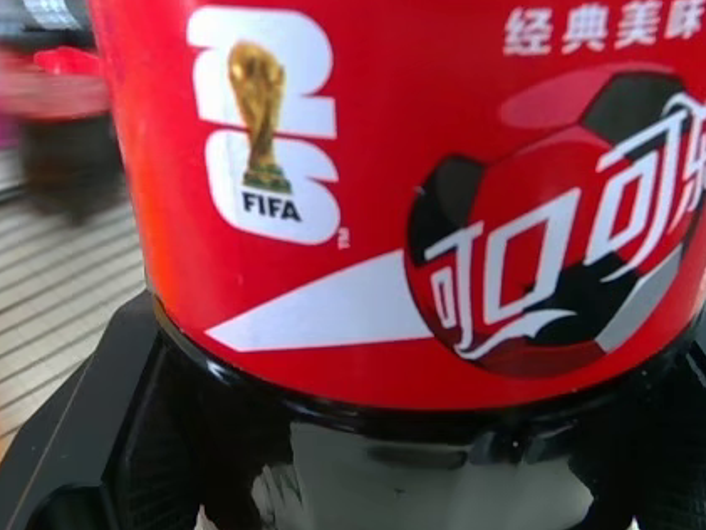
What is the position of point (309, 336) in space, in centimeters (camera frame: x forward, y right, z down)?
(5.6, -0.4, 0.6)

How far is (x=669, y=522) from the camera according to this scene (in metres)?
0.07

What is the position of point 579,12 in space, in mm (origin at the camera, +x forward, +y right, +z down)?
(47, 16, -18)

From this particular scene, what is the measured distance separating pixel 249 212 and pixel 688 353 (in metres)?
0.05

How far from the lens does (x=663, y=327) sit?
0.06 metres

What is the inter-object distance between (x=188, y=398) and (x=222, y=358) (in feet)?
0.04

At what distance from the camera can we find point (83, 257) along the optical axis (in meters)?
0.34

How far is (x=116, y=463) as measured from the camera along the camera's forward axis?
6.1 centimetres

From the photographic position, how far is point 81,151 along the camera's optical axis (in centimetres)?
31.9

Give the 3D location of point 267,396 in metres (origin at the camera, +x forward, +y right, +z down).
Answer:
(0.061, -0.008, 0.012)

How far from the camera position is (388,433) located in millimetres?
59

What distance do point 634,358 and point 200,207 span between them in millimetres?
41

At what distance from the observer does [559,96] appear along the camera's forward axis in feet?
0.17

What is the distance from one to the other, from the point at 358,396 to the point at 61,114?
0.949 ft

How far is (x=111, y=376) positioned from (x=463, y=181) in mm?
40

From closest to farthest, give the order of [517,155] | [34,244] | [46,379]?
1. [517,155]
2. [46,379]
3. [34,244]

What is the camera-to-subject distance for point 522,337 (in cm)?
5.6

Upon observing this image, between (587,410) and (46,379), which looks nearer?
(587,410)

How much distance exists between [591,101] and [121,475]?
5.2cm

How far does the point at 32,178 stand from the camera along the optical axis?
330mm

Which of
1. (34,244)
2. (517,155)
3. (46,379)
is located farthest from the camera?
(34,244)

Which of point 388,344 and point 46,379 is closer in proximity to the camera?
point 388,344

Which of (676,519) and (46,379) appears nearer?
(676,519)
